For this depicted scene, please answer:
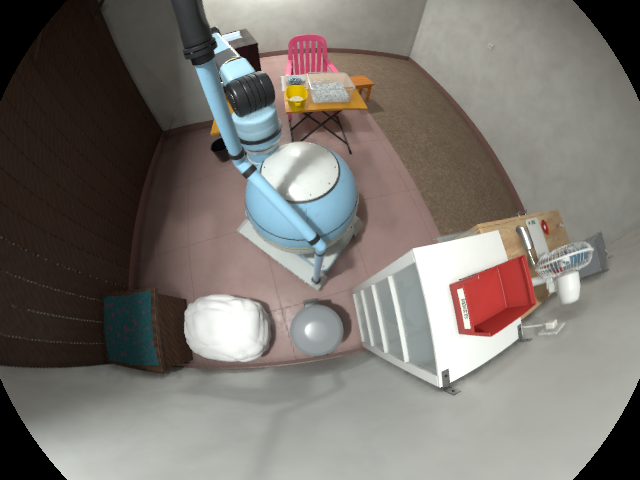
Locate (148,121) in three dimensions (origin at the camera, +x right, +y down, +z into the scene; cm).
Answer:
(-177.4, -122.6, 140.8)

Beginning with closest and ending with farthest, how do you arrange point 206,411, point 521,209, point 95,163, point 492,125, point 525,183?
point 206,411 < point 95,163 < point 525,183 < point 521,209 < point 492,125

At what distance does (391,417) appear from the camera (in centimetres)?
34.2

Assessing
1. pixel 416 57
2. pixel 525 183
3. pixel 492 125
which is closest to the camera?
pixel 525 183

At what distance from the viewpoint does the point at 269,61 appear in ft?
8.075

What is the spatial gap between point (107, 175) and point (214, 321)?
1404 mm

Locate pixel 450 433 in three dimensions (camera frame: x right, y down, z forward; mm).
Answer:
(234, 348, 208)

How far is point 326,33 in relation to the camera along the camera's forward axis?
2.277 meters

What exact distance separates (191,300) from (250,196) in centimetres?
97.9

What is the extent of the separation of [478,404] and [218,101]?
765 mm

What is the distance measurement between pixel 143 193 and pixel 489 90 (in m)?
4.043

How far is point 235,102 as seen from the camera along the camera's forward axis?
0.507 meters

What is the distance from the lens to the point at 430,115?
2.086 metres

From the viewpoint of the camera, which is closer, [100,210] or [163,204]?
[100,210]

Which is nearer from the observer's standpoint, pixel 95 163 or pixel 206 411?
pixel 206 411

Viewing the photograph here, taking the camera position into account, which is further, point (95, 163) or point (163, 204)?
point (163, 204)

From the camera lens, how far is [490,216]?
1609 millimetres

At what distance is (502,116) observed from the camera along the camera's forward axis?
59.60 inches

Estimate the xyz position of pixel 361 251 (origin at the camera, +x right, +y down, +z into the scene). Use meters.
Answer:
(0.287, 0.079, 1.432)

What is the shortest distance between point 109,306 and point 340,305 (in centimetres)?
155.6

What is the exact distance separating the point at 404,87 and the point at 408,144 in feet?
4.483

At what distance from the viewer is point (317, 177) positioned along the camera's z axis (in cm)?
72.9

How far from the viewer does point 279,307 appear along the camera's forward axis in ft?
4.198
